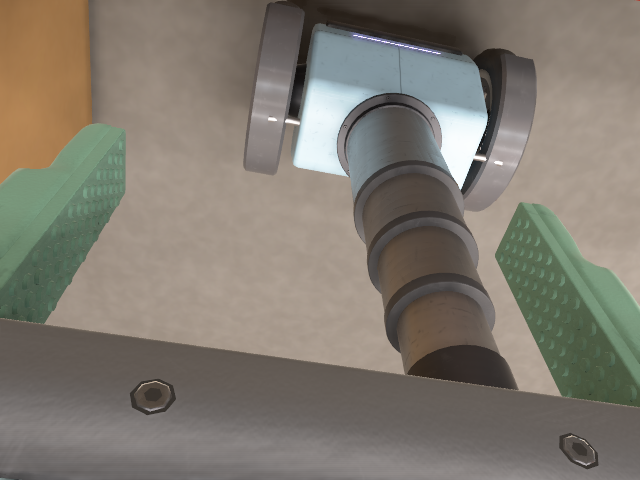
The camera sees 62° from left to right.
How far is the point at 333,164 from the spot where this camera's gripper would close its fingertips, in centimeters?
88.4

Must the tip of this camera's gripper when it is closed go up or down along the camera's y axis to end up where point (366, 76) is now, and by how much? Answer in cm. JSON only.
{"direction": "up", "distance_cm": 29.0}

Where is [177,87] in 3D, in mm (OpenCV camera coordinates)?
(-352, -377, 1313)

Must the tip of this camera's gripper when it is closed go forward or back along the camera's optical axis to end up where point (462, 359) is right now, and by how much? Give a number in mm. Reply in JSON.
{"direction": "forward", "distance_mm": 327}

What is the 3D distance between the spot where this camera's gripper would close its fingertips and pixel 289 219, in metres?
1.379

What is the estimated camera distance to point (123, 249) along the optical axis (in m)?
1.582

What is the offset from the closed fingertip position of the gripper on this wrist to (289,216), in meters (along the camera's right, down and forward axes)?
(-0.089, -0.055, 1.370)

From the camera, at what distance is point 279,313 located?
1727mm

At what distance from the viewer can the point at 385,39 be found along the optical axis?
109.8 centimetres

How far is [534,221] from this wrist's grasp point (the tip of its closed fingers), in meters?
0.058

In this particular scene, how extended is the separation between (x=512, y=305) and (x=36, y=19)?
1493mm

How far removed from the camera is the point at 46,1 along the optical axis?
998 millimetres

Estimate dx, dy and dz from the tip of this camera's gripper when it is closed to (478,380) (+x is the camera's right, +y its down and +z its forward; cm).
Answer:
(13.6, 13.4, 30.6)

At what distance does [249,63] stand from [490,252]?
2.899 ft

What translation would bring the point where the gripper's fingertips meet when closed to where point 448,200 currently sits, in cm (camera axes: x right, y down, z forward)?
(17.0, -4.0, 55.7)

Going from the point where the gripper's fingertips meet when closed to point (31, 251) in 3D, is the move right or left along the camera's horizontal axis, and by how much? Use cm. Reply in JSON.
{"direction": "left", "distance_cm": 5.2}

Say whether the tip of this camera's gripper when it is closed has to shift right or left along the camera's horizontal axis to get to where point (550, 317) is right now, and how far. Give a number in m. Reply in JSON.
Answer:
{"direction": "right", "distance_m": 0.054}

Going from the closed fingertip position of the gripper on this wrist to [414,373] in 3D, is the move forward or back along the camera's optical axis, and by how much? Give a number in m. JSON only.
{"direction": "forward", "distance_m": 0.348}

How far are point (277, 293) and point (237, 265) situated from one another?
16.1 centimetres

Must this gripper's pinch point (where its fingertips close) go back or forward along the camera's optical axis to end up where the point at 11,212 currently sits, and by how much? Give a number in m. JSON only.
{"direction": "back", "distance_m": 0.052}
